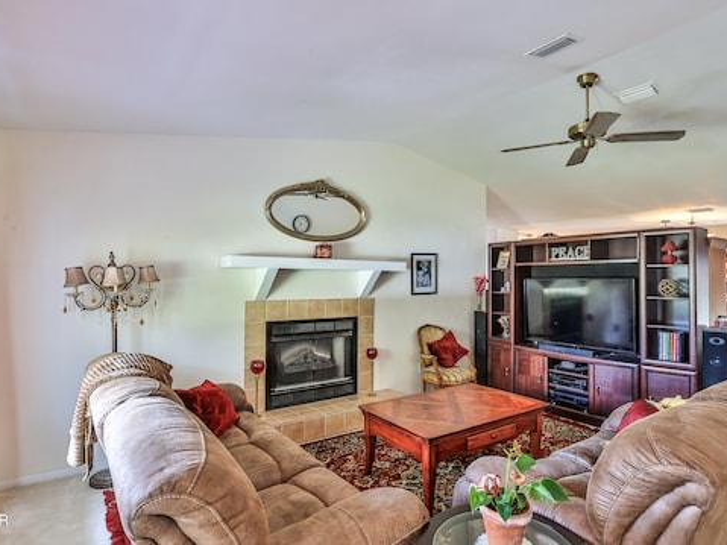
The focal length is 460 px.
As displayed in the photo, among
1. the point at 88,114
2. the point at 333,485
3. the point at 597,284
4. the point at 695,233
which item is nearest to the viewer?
the point at 333,485

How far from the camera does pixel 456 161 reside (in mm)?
5058

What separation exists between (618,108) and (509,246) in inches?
90.4

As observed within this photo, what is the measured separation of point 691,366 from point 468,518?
3.44 m

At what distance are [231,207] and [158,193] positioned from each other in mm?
576

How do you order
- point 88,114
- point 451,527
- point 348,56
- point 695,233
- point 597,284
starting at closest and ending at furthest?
point 451,527
point 348,56
point 88,114
point 695,233
point 597,284

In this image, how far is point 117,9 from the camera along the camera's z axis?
6.40ft

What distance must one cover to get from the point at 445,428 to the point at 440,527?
4.26ft

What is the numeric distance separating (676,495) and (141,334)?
141 inches

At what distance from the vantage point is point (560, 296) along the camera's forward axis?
5.03m

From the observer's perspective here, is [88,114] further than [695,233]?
No

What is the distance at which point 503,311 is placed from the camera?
5.58 meters

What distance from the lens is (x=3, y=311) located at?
3335 mm

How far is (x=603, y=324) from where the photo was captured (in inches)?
184

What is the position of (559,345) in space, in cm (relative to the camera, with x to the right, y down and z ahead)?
(219, 81, 498)

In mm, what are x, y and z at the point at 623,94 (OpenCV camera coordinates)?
(1839, -1256, 3136)

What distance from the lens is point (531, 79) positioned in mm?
3106

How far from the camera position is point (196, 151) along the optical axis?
156 inches

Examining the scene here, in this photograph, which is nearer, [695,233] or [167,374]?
[167,374]

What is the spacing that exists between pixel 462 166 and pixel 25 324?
13.9 feet

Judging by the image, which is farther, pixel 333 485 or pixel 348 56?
pixel 348 56

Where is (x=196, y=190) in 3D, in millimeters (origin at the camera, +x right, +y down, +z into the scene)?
(-1393, -689, 3953)

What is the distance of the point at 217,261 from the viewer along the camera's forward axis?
4.03 metres
